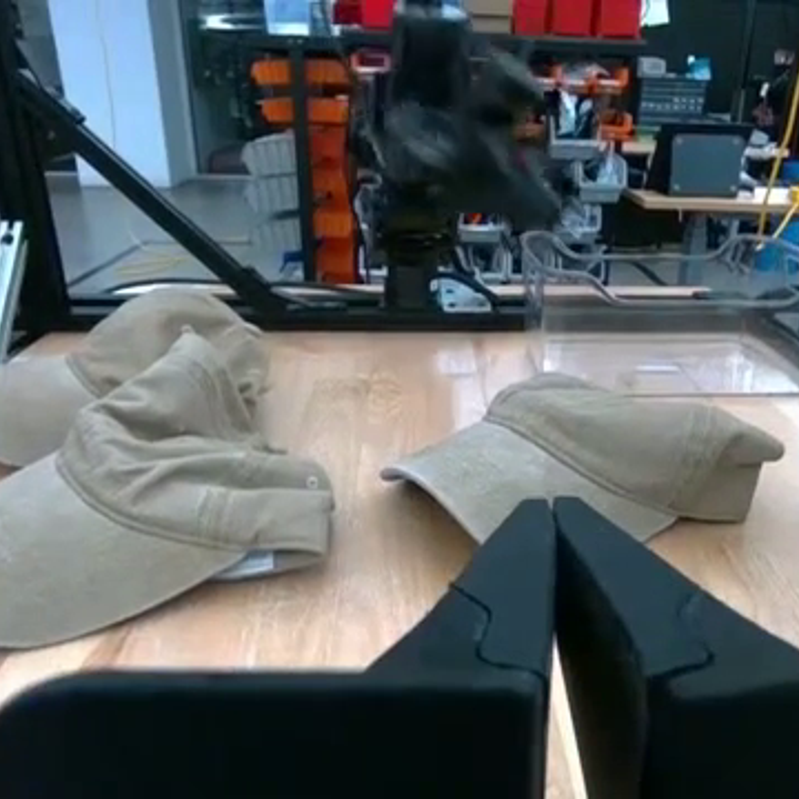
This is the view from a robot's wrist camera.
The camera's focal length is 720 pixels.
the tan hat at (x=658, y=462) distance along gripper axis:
26 cm
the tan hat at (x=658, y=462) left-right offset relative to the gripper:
9 cm to the right
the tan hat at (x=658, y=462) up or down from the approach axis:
down
